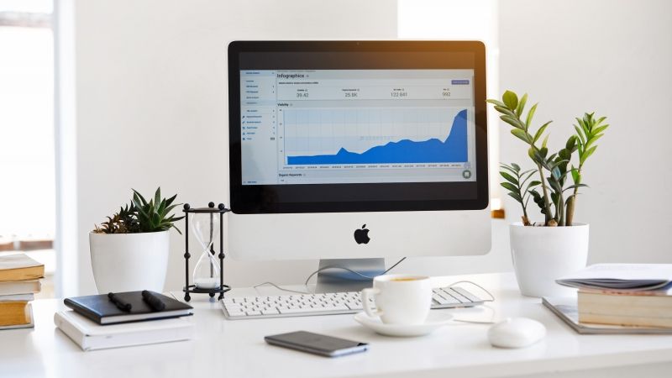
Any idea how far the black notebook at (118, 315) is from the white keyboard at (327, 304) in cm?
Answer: 37
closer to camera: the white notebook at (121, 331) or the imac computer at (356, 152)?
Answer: white notebook
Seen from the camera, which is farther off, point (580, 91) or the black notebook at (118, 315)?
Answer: point (580, 91)
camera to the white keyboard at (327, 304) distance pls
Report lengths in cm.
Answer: 180
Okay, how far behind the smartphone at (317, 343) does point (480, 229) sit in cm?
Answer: 55
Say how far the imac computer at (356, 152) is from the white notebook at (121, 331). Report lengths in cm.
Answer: 67
